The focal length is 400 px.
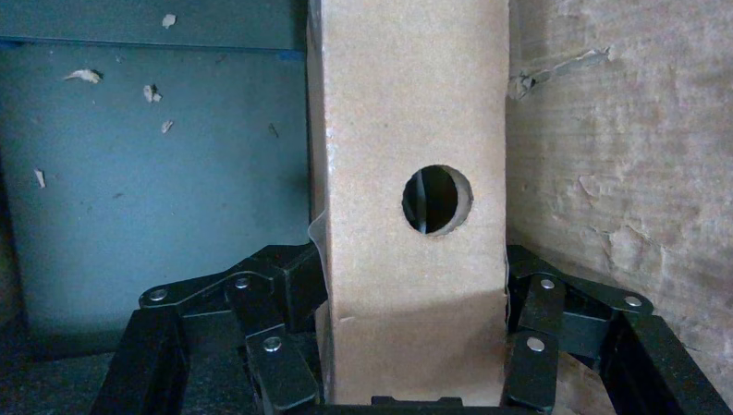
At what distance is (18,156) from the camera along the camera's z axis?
233 millimetres

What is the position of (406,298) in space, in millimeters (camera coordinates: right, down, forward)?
(11, 26, 113)

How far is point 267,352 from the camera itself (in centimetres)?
8.4

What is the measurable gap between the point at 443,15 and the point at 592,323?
92 millimetres

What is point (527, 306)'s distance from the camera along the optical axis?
10.2 centimetres

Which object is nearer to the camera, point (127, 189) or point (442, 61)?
point (442, 61)

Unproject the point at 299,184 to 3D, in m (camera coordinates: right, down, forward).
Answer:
(-0.044, -0.015, 0.269)

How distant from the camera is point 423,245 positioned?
0.114 m

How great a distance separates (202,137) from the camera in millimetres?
252

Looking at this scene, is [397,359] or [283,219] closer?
[397,359]

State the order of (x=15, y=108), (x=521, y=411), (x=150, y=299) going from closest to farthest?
(x=521, y=411), (x=150, y=299), (x=15, y=108)

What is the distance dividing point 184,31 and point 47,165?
0.373 ft

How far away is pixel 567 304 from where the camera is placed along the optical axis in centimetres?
11.0

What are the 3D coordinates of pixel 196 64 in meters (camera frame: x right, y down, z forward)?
(-0.101, -0.085, 0.242)

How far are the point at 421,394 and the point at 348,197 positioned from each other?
61mm

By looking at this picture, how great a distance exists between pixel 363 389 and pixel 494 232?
5.8 centimetres

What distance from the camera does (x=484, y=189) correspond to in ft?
0.378

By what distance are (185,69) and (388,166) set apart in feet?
0.613

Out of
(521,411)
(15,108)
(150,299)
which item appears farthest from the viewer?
(15,108)

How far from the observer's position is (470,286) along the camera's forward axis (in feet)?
0.381

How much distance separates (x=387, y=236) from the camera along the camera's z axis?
112 millimetres

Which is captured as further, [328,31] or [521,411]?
[328,31]

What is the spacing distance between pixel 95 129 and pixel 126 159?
23mm
